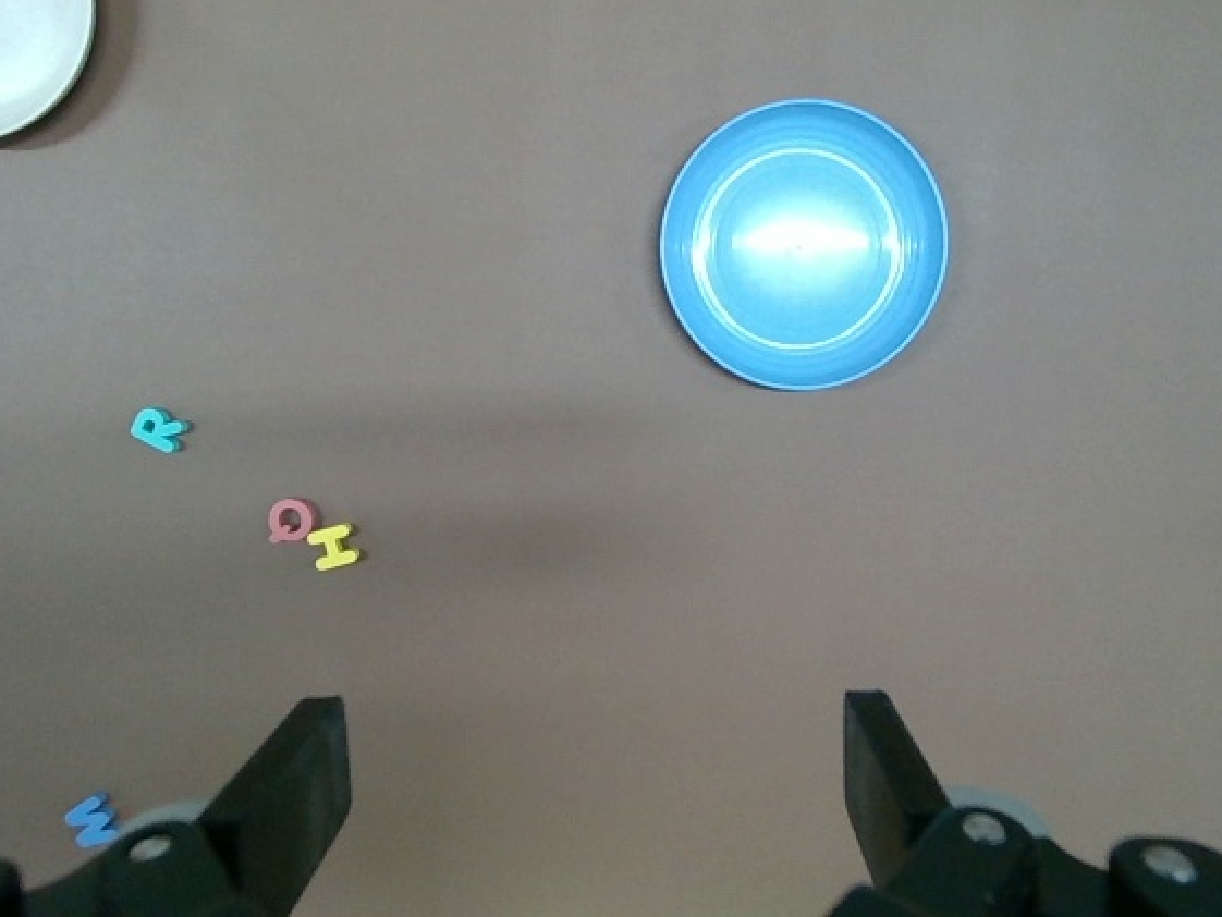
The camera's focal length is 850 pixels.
(1) How wide must the gripper open to fit around the blue plate?
Solution: 0.196m
(2) The blue plate is how far from the camera?
Solution: 0.595m
